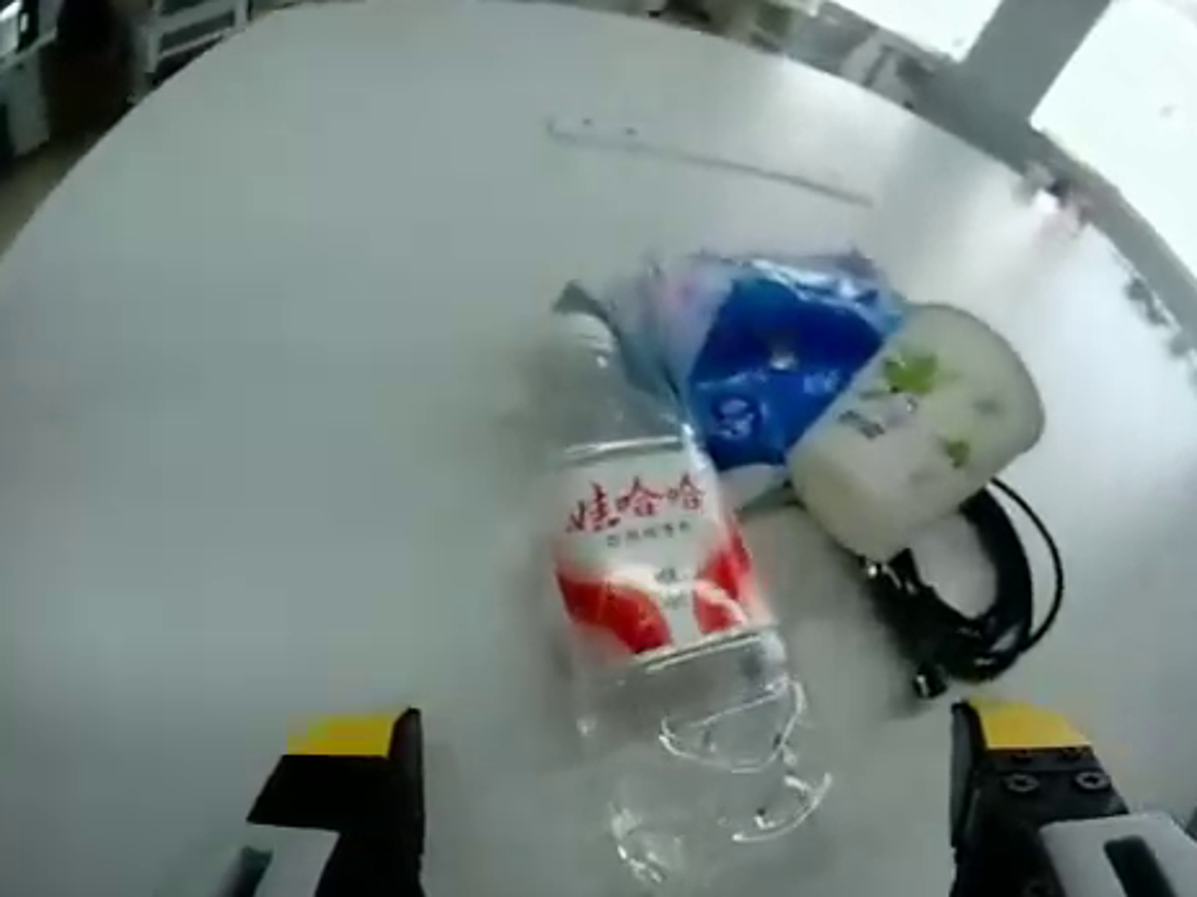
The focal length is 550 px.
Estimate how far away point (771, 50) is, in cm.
206.7
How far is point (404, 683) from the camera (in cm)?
13.6
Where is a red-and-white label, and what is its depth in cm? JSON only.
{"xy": [655, 580], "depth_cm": 11.8}
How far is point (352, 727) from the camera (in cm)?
9.0
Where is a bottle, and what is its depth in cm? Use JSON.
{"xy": [637, 471], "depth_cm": 13.3}
